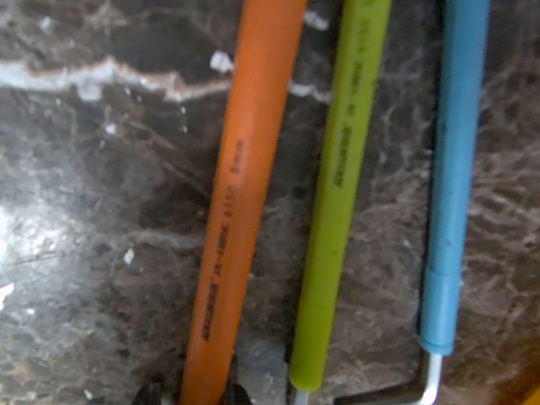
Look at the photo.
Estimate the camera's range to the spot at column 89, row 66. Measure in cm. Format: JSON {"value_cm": 6.0}
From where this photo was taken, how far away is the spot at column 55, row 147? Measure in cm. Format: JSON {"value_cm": 6.3}
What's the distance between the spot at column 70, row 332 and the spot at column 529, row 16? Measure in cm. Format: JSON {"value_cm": 11.9}
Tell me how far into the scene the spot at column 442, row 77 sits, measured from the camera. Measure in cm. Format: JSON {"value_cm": 7.9}
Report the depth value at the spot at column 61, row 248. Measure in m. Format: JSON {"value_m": 0.069}
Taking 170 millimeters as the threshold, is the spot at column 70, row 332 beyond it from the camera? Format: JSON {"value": false}
